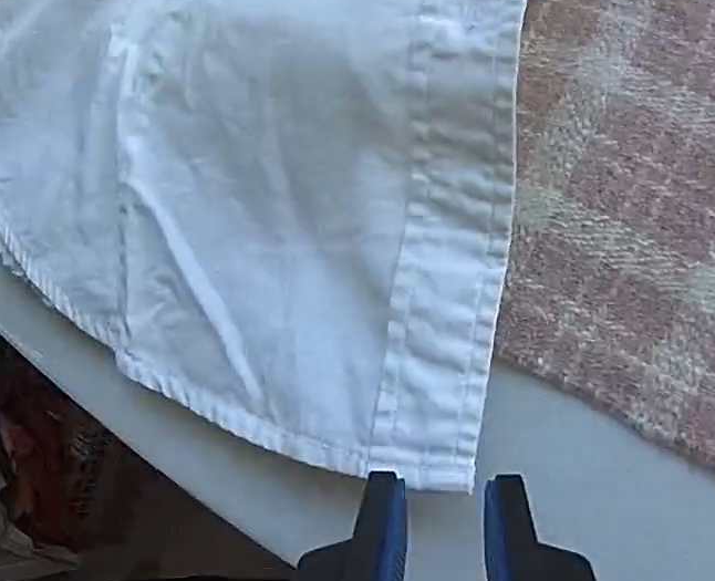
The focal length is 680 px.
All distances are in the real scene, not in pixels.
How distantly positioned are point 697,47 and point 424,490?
149 millimetres

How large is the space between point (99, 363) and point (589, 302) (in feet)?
0.558

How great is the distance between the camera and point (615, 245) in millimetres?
174

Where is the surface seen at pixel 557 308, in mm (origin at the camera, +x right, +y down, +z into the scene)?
(53, 5, 177)

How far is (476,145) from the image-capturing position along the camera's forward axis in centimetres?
17.2

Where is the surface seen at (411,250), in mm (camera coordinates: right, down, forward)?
(14, -10, 179)

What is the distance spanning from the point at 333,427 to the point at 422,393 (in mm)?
28

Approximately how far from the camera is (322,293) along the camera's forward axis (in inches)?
7.47

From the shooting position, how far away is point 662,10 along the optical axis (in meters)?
0.179

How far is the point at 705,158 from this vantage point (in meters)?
0.168

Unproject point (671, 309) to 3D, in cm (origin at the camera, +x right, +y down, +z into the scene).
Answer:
(8.2, 0.5, 16.6)

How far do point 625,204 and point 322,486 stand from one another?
4.67 inches

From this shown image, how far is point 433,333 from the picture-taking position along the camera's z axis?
0.172 meters

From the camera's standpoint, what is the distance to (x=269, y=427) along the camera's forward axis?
0.194 metres

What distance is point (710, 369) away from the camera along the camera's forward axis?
16.0cm

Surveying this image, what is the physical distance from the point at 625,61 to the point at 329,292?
0.358 feet

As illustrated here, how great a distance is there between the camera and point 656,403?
0.164 meters

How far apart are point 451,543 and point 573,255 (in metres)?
0.086
